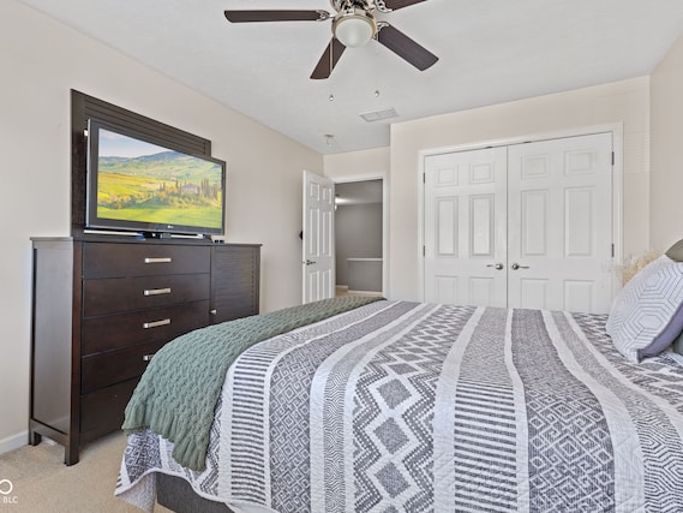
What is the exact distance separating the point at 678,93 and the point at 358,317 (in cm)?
267

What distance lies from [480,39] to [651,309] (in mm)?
1988

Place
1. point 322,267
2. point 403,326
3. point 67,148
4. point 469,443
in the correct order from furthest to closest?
point 322,267 → point 67,148 → point 403,326 → point 469,443

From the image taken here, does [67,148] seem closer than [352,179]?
Yes

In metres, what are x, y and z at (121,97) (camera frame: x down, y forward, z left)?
(-1.15, 2.49, 1.59)

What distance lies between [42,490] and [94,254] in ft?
3.68

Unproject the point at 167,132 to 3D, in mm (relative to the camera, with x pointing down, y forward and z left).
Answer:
(-1004, 2782, 1411)

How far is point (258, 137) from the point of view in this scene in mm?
3773

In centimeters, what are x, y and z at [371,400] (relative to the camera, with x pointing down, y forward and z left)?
(37, 88, -8)

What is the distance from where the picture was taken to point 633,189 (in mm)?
2823

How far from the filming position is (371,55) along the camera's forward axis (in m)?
2.46

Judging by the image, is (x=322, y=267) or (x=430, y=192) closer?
(x=430, y=192)

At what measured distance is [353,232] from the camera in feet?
28.0

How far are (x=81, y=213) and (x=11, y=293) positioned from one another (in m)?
0.60

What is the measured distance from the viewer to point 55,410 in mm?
1872

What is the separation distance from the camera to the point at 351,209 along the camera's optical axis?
8638 millimetres

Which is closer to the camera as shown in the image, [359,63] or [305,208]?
[359,63]

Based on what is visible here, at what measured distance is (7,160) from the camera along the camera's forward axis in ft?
6.36

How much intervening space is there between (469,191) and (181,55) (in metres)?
2.75

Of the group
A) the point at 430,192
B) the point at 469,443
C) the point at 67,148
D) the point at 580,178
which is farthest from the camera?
the point at 430,192

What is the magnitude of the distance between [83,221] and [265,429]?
6.80ft

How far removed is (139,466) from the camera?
118cm

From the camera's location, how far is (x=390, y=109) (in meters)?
3.39
